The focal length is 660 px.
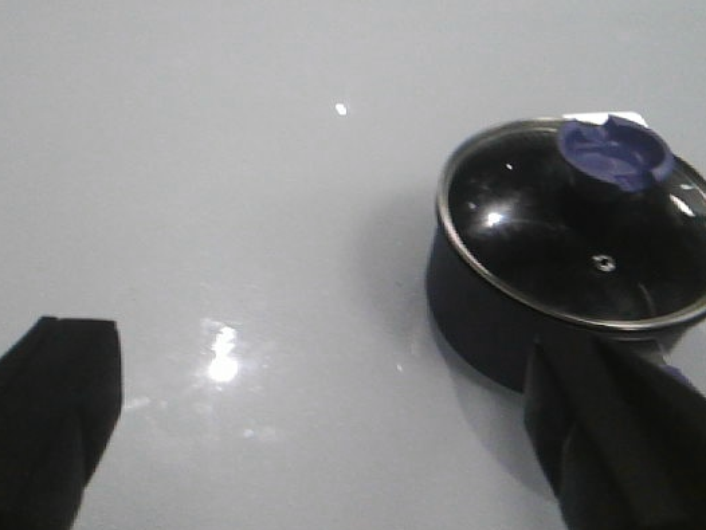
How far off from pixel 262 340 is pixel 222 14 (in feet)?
1.384

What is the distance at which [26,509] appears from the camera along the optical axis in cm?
7.5

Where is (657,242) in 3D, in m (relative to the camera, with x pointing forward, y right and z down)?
(0.377, 0.170, -0.013)

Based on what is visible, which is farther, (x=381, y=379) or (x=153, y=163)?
(x=153, y=163)

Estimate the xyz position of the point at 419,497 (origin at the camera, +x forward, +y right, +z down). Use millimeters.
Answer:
(374, 36, 126)

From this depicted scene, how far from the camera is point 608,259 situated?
0.365 meters

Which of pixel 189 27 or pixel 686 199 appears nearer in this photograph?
pixel 686 199

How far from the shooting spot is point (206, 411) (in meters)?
0.396

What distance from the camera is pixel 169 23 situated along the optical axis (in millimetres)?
676

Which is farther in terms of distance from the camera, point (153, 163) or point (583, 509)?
point (153, 163)

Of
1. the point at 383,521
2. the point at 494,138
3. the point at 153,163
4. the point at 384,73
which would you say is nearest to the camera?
the point at 383,521

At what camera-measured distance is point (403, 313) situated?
1.471 ft

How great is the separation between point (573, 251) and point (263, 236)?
223 millimetres

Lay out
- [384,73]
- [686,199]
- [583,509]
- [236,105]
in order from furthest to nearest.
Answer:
[384,73], [236,105], [686,199], [583,509]

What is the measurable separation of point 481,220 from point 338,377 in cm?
13.1

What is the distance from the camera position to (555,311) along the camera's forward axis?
0.347 meters

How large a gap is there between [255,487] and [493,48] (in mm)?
498

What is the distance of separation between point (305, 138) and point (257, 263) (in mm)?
145

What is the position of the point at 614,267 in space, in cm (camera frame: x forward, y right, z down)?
(36.2, 14.0, 0.1)

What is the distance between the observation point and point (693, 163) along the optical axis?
22.32 inches

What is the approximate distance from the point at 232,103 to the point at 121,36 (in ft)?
0.541

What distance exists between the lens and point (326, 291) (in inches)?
17.97

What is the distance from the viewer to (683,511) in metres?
0.077
